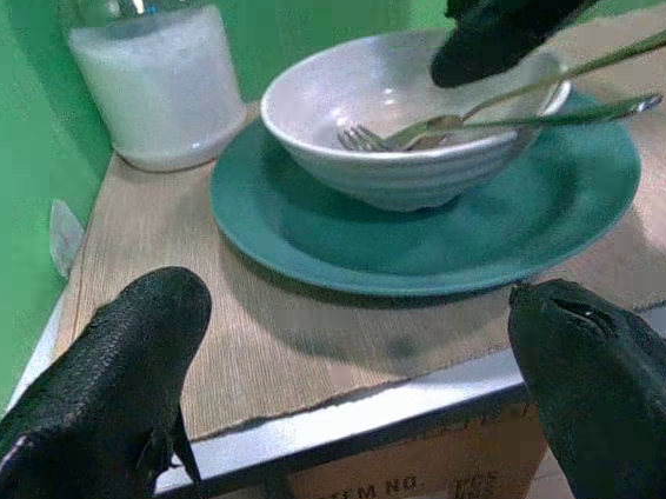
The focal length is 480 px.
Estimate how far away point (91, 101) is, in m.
0.358
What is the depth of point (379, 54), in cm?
30.7
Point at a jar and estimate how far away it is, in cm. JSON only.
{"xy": [146, 38], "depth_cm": 30.0}
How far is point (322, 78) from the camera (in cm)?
30.0
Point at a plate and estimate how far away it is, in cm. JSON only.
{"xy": [563, 194], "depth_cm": 25.5}
